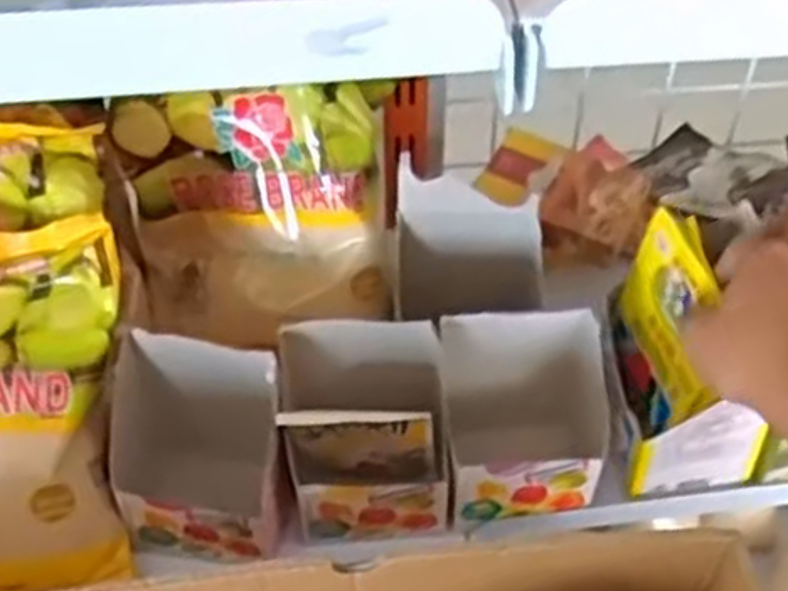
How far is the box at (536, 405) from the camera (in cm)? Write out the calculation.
Opposite edges: (525, 312), (525, 517)
True size ≈ 11.8 cm
Size in the image = 517 - 312 = 205 px
Focal length ≈ 1120 px
Distance from the camera = focal length · true size / size in the image = 1120 · 11.8 / 205 = 64.5 cm
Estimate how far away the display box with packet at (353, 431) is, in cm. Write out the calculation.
Opposite edges: (364, 321), (364, 540)
True size ≈ 12.1 cm
Size in the image = 540 - 321 = 219 px
Distance from the camera = focal length · true size / size in the image = 1120 · 12.1 / 219 = 61.9 cm
